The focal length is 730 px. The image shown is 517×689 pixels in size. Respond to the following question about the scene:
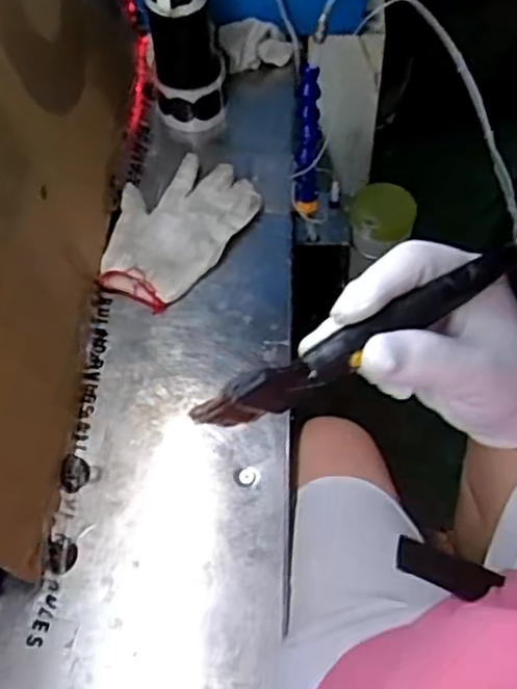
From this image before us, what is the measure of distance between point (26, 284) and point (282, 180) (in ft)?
1.152

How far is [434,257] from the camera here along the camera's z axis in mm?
310

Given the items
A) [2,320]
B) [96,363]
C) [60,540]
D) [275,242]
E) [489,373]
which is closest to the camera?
[489,373]

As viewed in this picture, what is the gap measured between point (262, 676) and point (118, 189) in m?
0.531

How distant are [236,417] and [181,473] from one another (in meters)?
0.075

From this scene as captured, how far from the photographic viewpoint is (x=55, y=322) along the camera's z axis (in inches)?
26.89

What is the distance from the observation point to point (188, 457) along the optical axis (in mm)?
661

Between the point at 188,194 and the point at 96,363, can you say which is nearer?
the point at 96,363

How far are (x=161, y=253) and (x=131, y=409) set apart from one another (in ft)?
0.608

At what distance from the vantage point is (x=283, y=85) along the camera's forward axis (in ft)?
3.079

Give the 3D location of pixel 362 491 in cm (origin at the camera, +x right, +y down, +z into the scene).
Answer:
(9.7, 13.6, 67.2)

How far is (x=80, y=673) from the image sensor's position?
0.567 meters

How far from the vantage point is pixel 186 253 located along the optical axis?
0.791m

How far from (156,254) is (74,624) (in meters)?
0.378

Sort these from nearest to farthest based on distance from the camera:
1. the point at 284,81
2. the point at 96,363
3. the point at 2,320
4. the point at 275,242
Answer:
the point at 2,320 → the point at 96,363 → the point at 275,242 → the point at 284,81

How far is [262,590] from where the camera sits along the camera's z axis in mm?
597

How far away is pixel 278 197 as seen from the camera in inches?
32.69

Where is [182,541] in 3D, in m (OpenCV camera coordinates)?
(-0.065, 0.169, 0.622)

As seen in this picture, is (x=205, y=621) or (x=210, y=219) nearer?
(x=205, y=621)

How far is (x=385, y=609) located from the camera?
0.548 m

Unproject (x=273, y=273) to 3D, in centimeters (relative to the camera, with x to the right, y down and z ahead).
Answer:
(1.5, -7.3, 76.9)

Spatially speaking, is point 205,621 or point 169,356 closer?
point 205,621

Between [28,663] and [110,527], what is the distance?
12.3 cm
